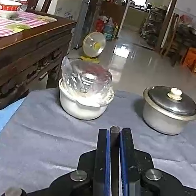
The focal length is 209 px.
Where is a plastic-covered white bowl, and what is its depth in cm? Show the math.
Location: (85, 98)
Edges: (61, 75), (108, 105)
Apparent size = √((108 − 61)² + (105 − 75)²) = 56 px
Physical size ≈ 16.7 cm
Distance = focal length × physical size / apparent size = 209 × 16.7 / 56 = 62.3 cm
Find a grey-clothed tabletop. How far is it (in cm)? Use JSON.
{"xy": [43, 147], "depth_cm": 49.0}
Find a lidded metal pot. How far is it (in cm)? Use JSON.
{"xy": [168, 111], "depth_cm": 66.5}
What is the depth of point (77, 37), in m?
3.021
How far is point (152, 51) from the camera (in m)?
4.682
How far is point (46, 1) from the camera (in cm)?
135.3
